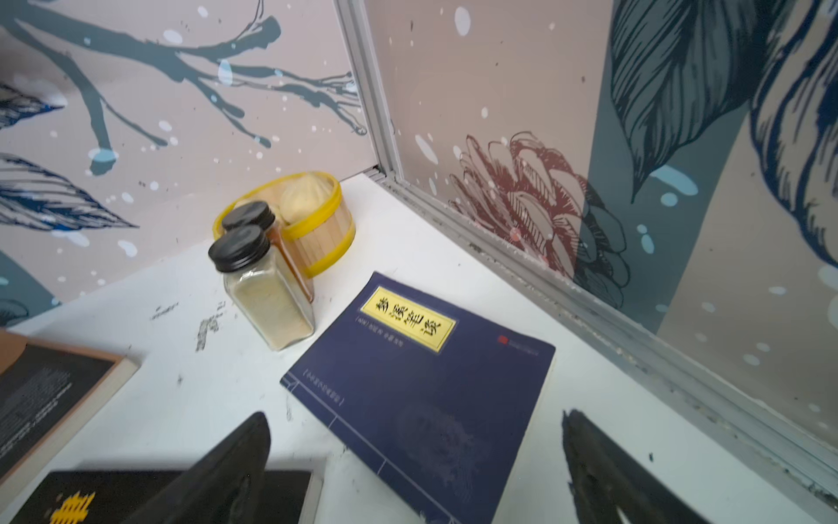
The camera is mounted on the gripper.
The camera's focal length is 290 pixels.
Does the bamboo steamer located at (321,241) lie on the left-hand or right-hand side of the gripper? That's left.
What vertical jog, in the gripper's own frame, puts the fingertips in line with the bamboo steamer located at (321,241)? Move the gripper 4.9 cm down.
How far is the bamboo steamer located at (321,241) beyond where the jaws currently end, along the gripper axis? 25.6 cm more.
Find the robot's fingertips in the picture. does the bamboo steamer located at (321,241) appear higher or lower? The bamboo steamer located at (321,241) is higher in the picture.
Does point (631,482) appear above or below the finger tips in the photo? In the photo, point (631,482) is below the finger tips.
